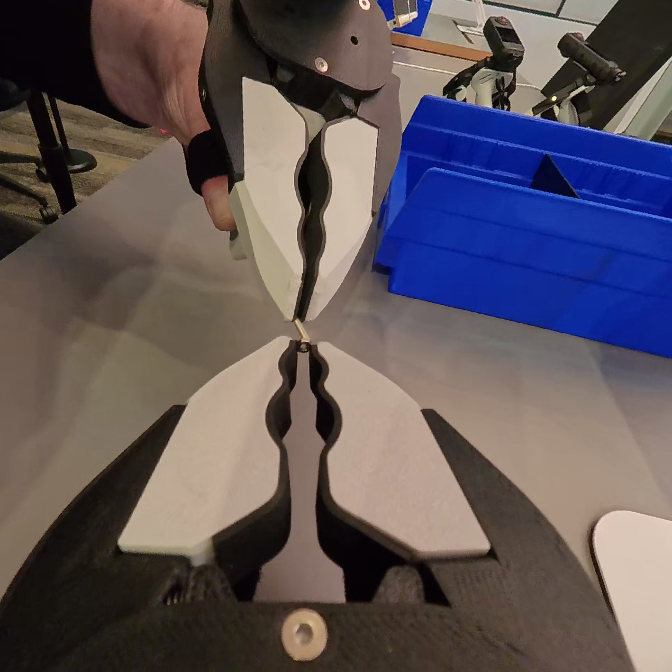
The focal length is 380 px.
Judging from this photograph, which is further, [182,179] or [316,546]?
[182,179]

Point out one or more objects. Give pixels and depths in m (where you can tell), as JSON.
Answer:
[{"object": "screw", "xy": [300, 330]}, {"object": "blue bin", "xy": [563, 257], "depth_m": 0.278}]

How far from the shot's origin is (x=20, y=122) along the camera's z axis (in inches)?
82.98

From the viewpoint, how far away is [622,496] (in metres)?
0.220

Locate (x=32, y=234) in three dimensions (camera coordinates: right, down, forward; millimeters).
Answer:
(-273, -90, 328)

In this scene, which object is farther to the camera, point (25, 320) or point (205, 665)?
point (25, 320)

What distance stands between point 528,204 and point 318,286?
169 mm

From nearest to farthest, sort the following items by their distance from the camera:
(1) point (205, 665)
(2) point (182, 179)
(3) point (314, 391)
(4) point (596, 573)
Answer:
(1) point (205, 665) → (3) point (314, 391) → (4) point (596, 573) → (2) point (182, 179)

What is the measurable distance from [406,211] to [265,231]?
0.482ft

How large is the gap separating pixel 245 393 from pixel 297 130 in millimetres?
118

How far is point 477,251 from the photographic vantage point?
0.934 ft

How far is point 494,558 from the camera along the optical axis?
63 millimetres

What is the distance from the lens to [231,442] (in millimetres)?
81

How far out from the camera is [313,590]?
0.496ft

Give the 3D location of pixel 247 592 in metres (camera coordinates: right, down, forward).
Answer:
(-0.037, 0.105, 0.145)

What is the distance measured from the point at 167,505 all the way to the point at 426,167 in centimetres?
44.8

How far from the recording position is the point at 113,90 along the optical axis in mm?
229

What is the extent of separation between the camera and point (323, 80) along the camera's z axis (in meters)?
0.171
